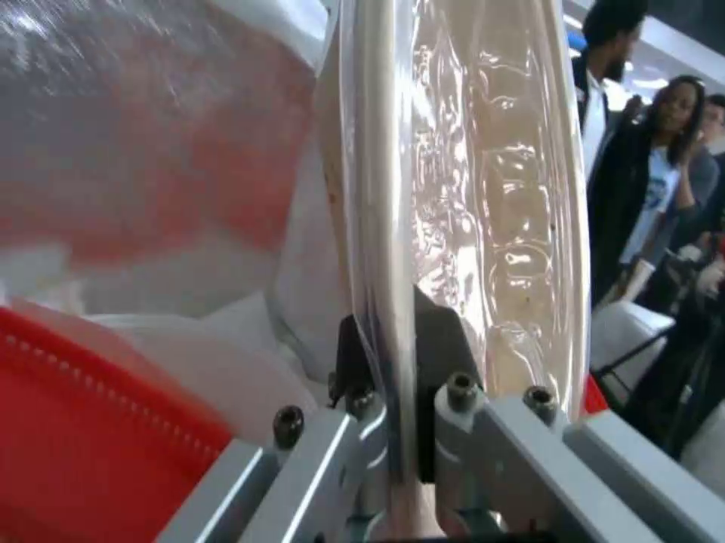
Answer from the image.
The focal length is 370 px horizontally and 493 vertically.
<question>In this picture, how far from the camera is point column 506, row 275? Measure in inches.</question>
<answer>7</answer>
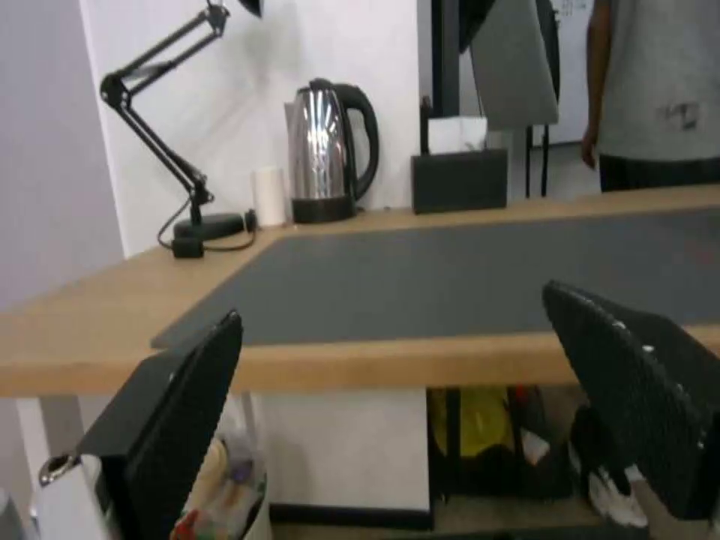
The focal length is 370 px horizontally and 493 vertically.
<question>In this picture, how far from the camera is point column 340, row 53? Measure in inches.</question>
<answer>34</answer>
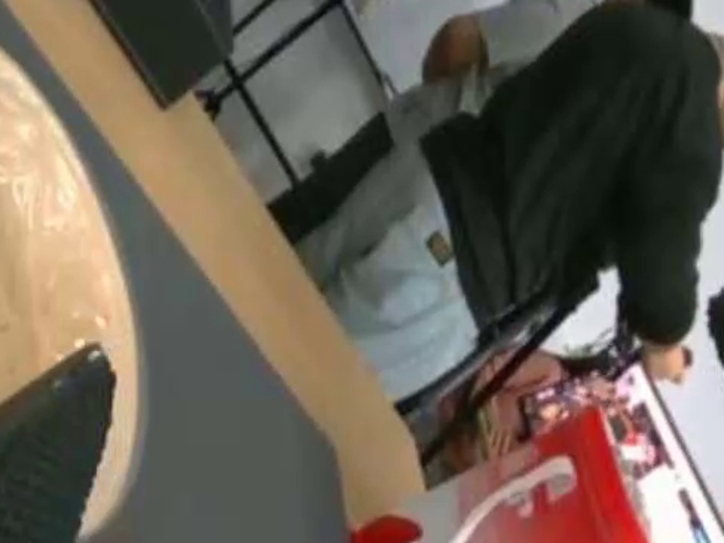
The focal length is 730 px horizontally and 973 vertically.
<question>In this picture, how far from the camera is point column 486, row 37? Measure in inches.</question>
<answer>76</answer>
